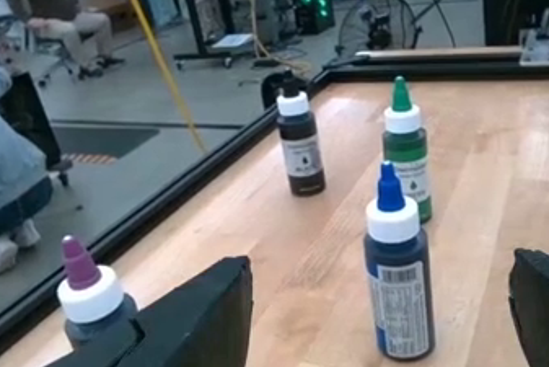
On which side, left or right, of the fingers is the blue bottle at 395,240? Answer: right
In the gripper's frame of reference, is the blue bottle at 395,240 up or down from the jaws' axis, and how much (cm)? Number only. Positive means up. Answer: -7.0
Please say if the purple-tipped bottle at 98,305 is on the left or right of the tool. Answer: left
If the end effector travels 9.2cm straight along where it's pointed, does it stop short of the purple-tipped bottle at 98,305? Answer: Yes
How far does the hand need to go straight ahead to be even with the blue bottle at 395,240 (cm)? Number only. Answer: 14.8
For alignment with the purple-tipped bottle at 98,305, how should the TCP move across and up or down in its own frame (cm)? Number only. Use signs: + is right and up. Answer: (-12.0, -9.0)
